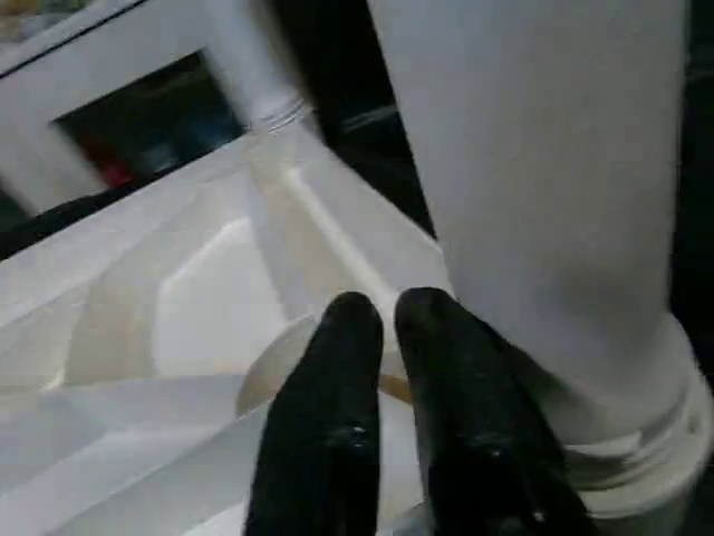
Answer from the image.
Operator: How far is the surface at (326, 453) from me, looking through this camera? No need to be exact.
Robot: 5 centimetres
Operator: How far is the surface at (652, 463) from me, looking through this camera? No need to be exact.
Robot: 8 centimetres
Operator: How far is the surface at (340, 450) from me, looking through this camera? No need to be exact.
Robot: 5 centimetres
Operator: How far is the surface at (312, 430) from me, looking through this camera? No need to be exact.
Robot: 5 centimetres
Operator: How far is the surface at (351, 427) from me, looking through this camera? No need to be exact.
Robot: 5 centimetres
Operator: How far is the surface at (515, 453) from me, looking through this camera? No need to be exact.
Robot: 5 centimetres
